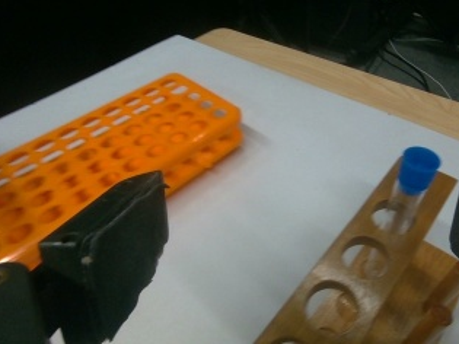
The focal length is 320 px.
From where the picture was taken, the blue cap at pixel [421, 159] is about 14 cm away.
